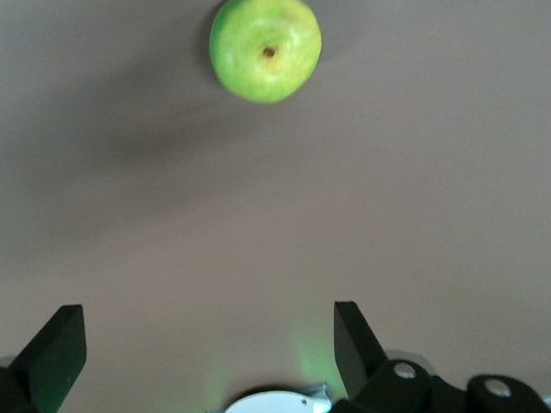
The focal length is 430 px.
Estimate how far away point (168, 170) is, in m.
0.403
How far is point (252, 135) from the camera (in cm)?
38.9
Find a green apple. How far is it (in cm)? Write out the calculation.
Pixel: (264, 45)
Edges: (212, 23), (316, 65)
Span in pixels = √((316 − 212)² + (65 − 23)²) = 112 px
Physical span ≈ 7.8 cm
Distance from the camera = focal length × physical span / span in pixels = 430 × 7.8 / 112 = 29.9 cm
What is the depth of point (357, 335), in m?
0.123
